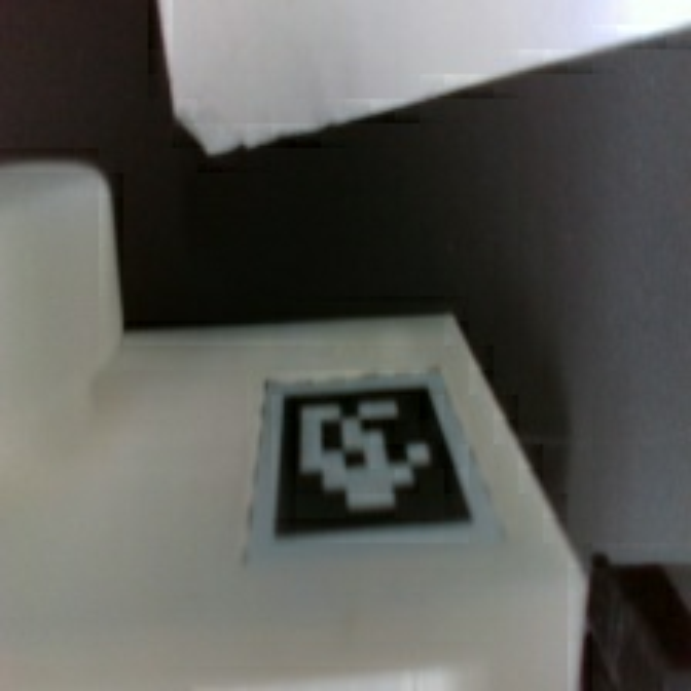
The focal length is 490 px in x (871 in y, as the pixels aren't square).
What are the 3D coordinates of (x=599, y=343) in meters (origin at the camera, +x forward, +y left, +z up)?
(0.089, -0.045, 0.000)

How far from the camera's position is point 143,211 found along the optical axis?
8.2 centimetres

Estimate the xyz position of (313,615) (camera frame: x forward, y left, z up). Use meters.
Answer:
(0.045, 0.003, -0.014)

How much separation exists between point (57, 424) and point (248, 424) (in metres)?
0.027

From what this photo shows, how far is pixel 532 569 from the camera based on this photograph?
0.152 ft

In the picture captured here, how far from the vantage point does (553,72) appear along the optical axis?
0.080 meters

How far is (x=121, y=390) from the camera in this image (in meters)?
0.073

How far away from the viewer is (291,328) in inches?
3.34

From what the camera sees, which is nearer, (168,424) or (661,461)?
(168,424)

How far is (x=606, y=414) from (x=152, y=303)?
8.3 cm

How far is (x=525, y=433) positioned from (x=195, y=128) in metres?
0.066

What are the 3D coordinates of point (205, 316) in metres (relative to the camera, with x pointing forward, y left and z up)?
(0.086, 0.025, 0.002)

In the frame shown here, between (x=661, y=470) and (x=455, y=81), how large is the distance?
5.9cm

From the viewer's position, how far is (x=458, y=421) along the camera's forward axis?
2.53 inches

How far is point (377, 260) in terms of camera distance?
84mm

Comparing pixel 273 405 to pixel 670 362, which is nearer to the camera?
pixel 273 405

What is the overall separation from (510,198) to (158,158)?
59 millimetres

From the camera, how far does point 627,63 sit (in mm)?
81

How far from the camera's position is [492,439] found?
61 millimetres
